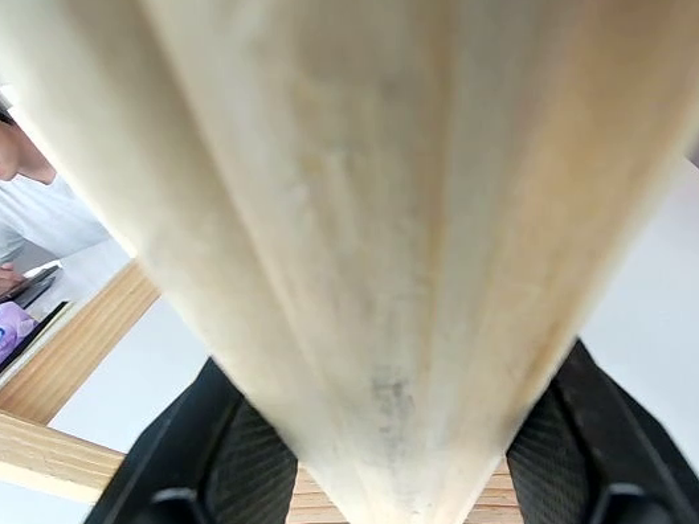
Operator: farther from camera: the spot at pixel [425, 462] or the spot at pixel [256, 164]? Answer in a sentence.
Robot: The spot at pixel [425, 462] is more distant.
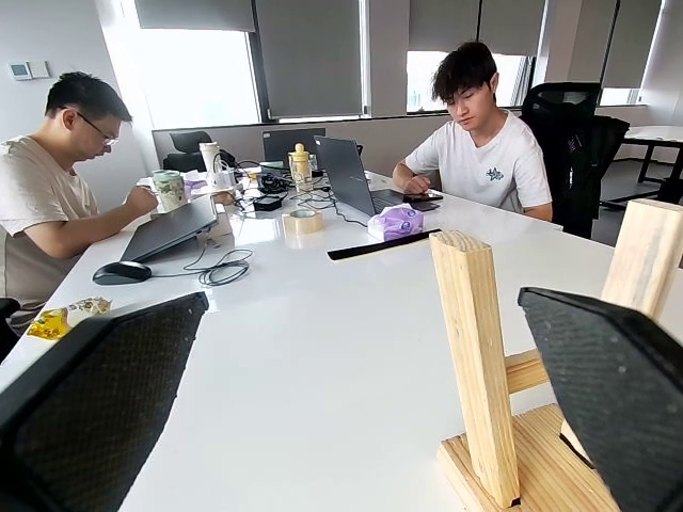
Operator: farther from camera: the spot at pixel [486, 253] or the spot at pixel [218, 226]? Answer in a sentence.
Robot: The spot at pixel [218, 226] is more distant.
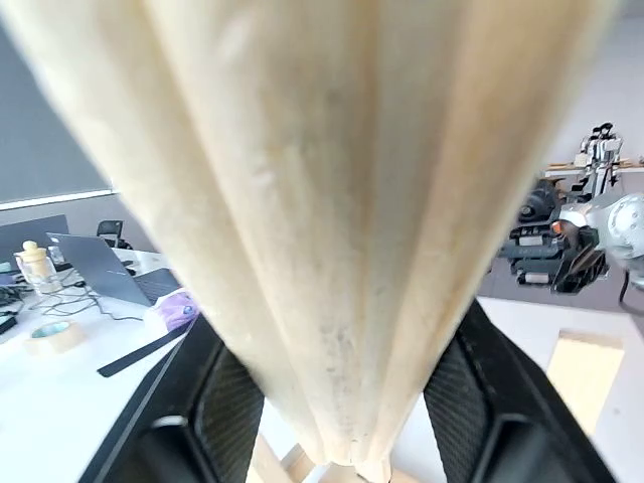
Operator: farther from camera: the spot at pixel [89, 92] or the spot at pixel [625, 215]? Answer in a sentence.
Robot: The spot at pixel [625, 215] is more distant.
